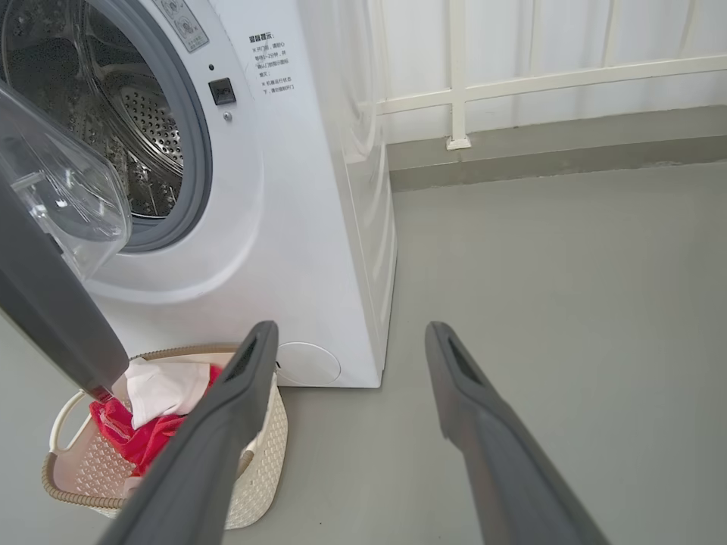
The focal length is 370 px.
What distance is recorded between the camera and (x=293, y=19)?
32.0cm

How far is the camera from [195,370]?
547mm

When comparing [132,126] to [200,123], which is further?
[132,126]

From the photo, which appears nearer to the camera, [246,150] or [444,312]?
[246,150]

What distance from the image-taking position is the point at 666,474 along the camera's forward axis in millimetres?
456

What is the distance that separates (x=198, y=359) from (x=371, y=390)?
29.1 centimetres

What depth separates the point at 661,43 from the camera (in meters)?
1.14

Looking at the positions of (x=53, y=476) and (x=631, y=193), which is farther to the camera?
(x=631, y=193)

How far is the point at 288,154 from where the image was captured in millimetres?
385

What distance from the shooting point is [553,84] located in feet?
3.94

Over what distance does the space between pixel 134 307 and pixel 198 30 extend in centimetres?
40.3

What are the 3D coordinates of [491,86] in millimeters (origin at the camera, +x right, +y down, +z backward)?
(393, -576, -1221)

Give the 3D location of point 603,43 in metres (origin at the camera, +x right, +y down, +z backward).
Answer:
(0.695, -0.663, -1.143)

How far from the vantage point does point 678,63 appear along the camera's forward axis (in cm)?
112.3

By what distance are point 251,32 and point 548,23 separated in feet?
3.78

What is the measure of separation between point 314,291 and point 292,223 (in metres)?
0.10

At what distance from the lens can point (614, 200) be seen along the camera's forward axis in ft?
3.33

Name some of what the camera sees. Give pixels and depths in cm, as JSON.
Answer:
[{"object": "machine", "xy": [303, 228], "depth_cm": 43.5}, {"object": "basket", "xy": [82, 470], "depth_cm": 47.0}, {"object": "white railing", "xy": [457, 91], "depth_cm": 122.3}]
